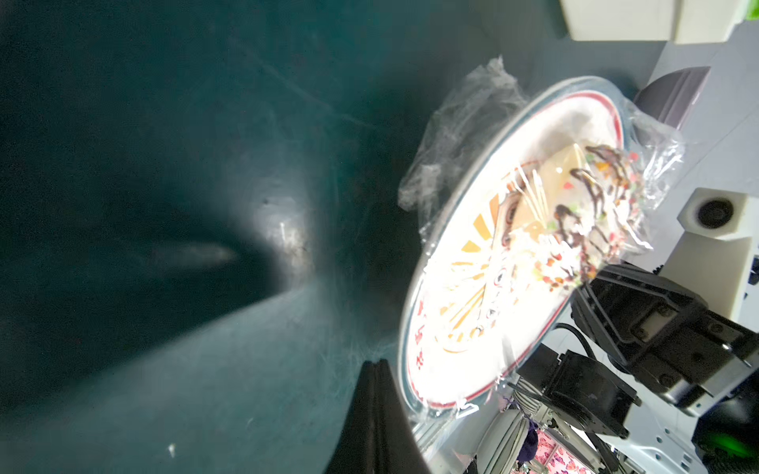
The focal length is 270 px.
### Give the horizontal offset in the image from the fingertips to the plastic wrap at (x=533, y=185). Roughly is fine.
Right by 68 millimeters.

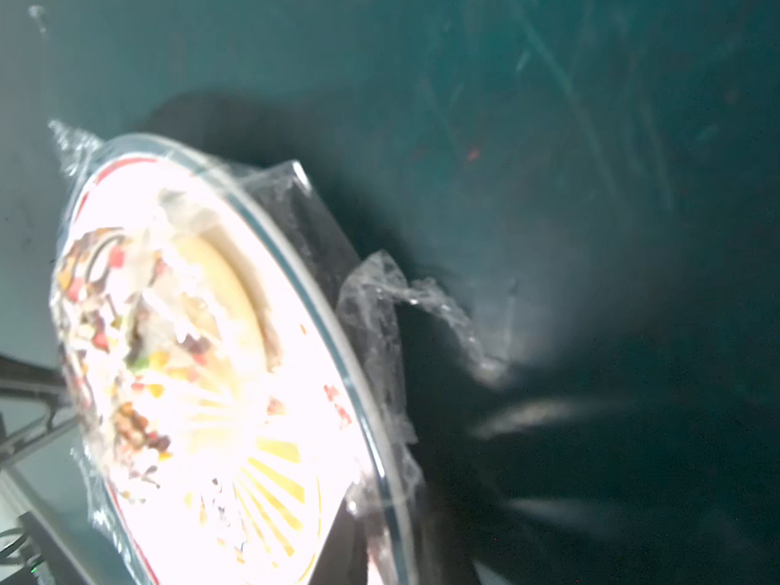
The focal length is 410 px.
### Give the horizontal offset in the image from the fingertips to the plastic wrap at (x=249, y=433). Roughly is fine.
Left by 39 millimeters.

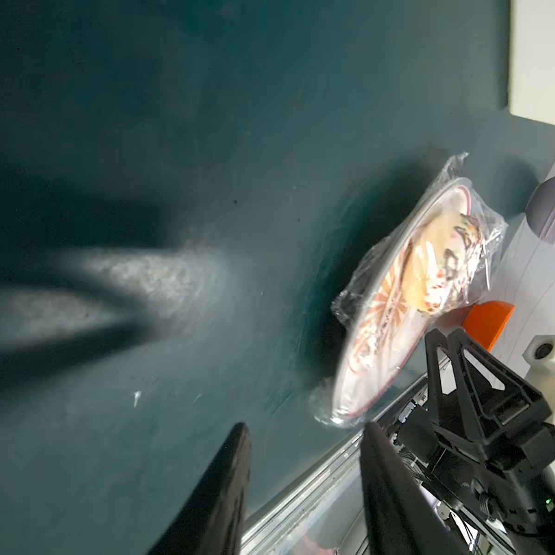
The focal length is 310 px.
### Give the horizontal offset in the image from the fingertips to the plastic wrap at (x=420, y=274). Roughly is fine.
Right by 64 millimeters.

